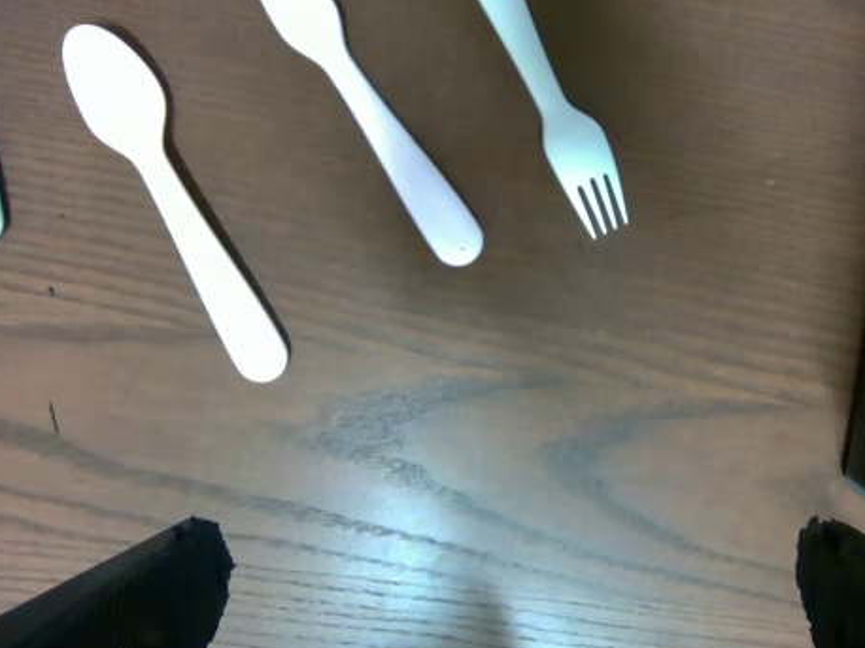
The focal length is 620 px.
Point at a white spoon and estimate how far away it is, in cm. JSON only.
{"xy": [110, 78], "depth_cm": 25.5}
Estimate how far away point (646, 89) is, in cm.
26.9
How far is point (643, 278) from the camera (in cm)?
27.1
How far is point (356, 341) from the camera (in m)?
0.266
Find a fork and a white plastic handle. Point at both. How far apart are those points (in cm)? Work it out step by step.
Fork: at (575, 146), depth ~ 26.0 cm
White plastic handle: at (248, 333), depth ~ 26.2 cm
Difference in the image plane ~ 16.0 cm
Depth difference = 26.2 - 26.0 = 0.2 cm
Straight-line distance = sqrt(difference in the image plane**2 + depth difference**2) = sqrt(16.0**2 + 0.2**2) = 16.0 cm
